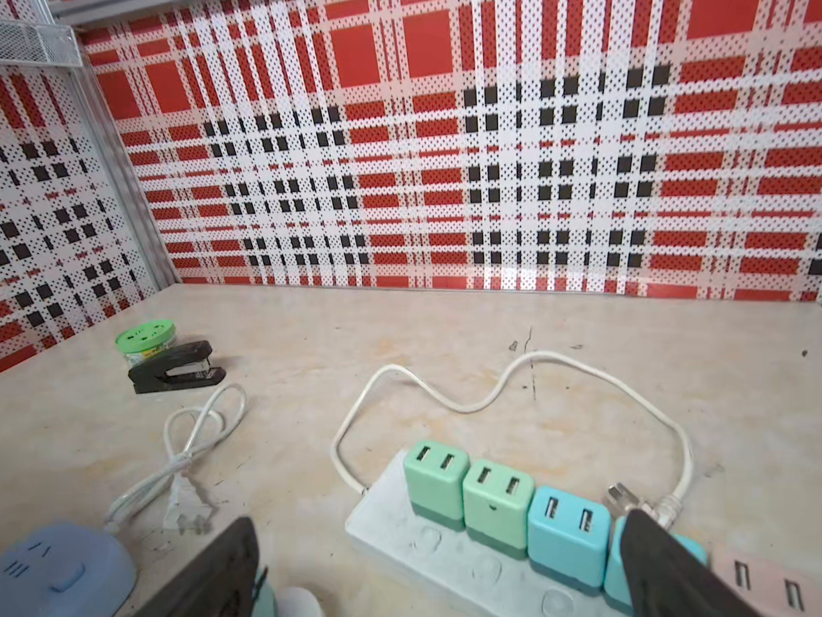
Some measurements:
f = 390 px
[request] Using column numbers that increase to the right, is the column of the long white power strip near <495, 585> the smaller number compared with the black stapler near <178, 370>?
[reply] No
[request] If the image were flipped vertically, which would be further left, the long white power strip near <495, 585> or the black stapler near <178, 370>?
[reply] The black stapler
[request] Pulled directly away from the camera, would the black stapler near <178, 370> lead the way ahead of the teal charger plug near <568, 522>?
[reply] Yes
